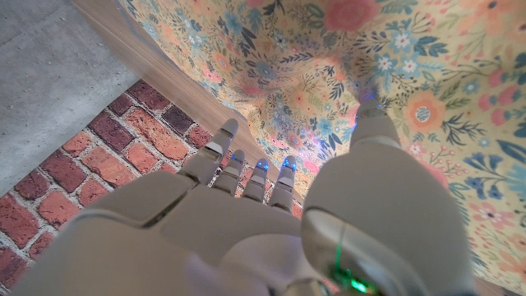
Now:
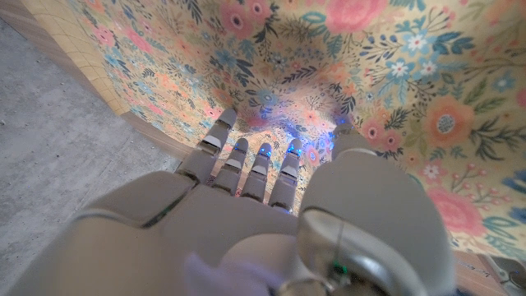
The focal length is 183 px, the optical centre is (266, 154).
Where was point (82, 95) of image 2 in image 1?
out of view
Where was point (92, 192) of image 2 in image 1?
out of view
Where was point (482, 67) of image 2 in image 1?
moved
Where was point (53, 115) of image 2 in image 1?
out of view
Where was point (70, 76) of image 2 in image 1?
out of view
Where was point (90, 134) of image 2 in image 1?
out of view
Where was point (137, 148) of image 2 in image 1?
[73, 33]
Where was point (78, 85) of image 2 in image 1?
out of view
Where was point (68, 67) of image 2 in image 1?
out of view
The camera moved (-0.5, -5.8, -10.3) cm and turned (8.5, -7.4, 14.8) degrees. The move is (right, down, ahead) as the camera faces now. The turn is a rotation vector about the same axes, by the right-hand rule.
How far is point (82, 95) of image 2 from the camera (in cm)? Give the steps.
Match in image 1: out of view, so can't triangulate
Estimated depth ≈ 43.4 cm
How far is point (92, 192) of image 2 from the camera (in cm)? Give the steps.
Match in image 1: out of view, so can't triangulate
Estimated depth ≈ 53.3 cm
